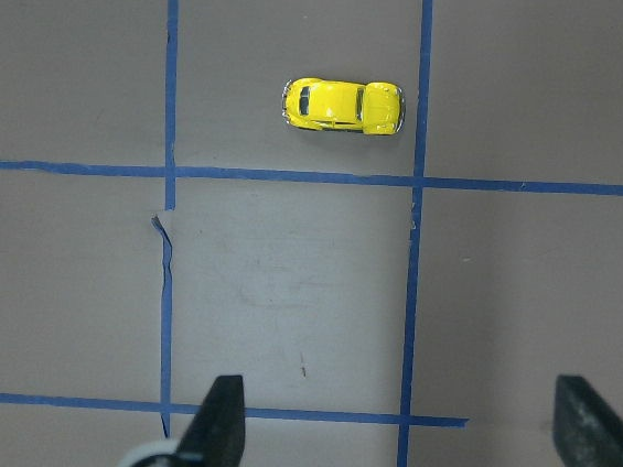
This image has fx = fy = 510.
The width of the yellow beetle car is 4cm.
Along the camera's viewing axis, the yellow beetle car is 45cm out.
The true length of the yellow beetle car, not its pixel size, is 11cm.
